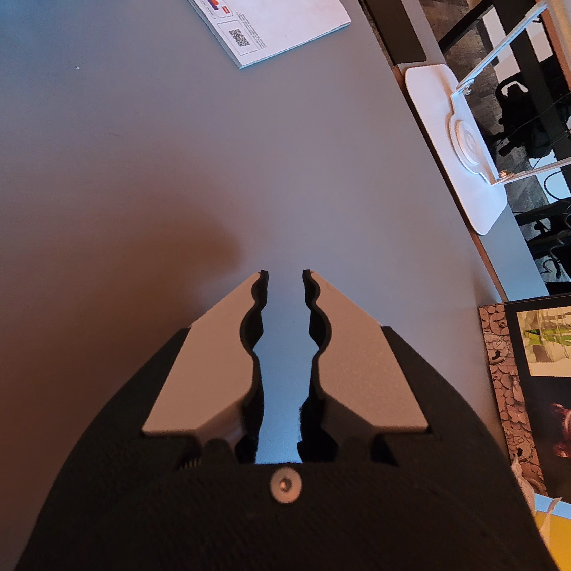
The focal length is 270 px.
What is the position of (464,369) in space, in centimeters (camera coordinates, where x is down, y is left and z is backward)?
(8.7, -18.1, -26.7)

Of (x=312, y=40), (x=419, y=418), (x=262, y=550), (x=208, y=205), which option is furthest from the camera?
(x=312, y=40)

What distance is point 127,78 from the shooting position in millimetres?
151

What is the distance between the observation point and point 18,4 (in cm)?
13.2

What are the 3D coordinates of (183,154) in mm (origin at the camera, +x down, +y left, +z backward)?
(-74, 58, -159)

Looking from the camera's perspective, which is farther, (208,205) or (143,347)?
(208,205)

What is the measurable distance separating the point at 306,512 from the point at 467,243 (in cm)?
37.0

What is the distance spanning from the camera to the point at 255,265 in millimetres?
167

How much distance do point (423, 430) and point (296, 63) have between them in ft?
0.90

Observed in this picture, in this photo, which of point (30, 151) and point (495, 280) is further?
point (495, 280)

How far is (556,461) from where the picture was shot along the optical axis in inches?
9.55

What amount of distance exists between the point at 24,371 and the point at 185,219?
9.5cm

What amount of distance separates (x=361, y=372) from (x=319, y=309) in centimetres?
3.2

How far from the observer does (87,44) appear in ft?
0.47

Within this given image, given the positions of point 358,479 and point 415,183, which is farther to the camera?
point 415,183

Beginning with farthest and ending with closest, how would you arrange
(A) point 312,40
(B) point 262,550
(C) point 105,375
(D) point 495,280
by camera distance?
(D) point 495,280, (A) point 312,40, (C) point 105,375, (B) point 262,550

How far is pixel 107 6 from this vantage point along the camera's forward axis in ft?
0.51

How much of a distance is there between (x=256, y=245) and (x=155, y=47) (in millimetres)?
126

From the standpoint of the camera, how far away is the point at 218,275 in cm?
15.3

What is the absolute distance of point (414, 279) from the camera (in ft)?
0.83

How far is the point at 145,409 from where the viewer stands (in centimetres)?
6.7

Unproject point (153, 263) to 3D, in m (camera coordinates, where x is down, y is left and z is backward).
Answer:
(-0.010, 0.066, -0.137)

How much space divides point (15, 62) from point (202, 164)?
0.08 meters
